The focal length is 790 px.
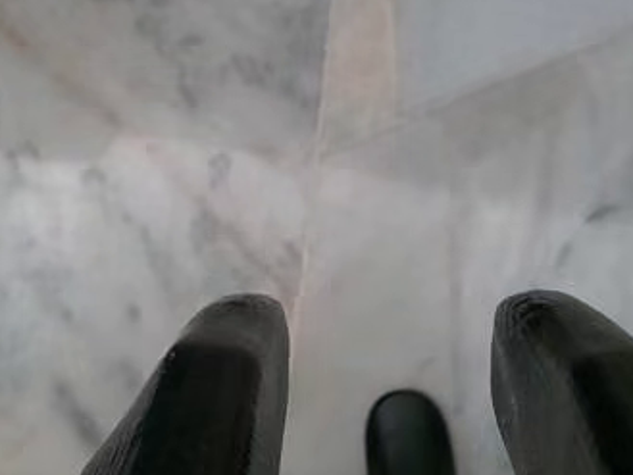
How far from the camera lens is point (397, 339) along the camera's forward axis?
0.67 meters

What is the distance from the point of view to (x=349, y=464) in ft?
2.17

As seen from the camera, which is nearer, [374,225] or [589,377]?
[589,377]

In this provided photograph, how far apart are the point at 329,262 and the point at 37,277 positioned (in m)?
0.27

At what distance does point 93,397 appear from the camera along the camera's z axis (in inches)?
27.32

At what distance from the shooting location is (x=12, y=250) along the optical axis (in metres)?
0.72

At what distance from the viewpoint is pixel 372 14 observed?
2.312 ft

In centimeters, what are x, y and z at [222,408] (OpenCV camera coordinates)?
(-0.8, 1.5, 6.8)

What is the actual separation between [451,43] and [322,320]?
269mm

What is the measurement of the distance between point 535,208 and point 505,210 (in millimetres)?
26

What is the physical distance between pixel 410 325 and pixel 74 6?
432mm

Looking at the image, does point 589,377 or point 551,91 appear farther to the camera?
point 551,91

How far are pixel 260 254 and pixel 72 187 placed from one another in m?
0.19

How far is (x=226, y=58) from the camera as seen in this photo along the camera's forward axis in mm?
715

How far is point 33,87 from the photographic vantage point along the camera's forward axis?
2.421 feet

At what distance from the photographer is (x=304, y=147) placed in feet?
2.28

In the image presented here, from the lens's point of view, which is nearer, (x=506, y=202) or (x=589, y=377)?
(x=589, y=377)

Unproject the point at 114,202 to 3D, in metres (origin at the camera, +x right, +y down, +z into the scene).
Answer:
(-0.182, -0.031, 0.711)

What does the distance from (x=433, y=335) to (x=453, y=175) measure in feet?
0.46

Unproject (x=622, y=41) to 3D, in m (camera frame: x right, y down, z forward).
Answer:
(0.265, -0.170, 0.678)

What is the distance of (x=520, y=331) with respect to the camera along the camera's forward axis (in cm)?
9.1
